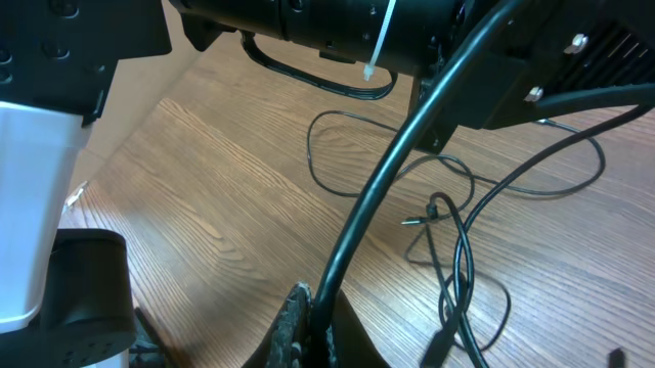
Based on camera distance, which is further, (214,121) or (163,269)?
(214,121)

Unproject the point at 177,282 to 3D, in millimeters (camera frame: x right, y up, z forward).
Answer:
(-279, -191, 626)

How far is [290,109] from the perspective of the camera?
706 mm

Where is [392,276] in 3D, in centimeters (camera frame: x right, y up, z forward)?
(10.1, -14.1, 49.3)

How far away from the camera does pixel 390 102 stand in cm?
62.5

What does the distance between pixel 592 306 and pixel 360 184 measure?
1.143 ft

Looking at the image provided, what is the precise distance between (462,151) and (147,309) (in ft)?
2.082

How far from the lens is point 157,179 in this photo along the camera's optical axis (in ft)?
2.511

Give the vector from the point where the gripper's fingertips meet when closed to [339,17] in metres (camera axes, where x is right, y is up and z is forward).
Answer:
(0.005, 0.092, 0.021)

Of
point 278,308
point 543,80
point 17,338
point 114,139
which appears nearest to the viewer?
point 543,80

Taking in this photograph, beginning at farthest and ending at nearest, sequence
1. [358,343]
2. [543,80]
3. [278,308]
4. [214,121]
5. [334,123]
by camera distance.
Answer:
[214,121] > [334,123] > [278,308] > [543,80] > [358,343]

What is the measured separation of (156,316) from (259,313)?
0.219 meters

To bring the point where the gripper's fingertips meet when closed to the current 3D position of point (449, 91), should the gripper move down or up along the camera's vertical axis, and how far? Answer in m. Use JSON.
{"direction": "up", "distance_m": 0.059}

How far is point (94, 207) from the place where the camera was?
2.643 ft

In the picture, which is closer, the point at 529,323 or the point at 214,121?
the point at 529,323

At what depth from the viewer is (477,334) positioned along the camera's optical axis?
42.6 centimetres

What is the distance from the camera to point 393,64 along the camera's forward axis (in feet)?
0.421

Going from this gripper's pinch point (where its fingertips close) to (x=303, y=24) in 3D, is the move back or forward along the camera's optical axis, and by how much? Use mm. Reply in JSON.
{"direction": "forward", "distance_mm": 26}

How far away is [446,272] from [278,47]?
0.635 meters

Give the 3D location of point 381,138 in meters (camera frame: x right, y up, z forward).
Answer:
(0.102, 0.079, 0.599)

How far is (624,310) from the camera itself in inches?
15.18

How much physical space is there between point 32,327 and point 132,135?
75.9cm

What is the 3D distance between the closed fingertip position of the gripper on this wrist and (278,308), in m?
0.478

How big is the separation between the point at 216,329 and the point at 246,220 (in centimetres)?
19.4

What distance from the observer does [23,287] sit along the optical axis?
0.619 feet

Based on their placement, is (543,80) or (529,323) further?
(529,323)

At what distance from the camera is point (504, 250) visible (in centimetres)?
45.5
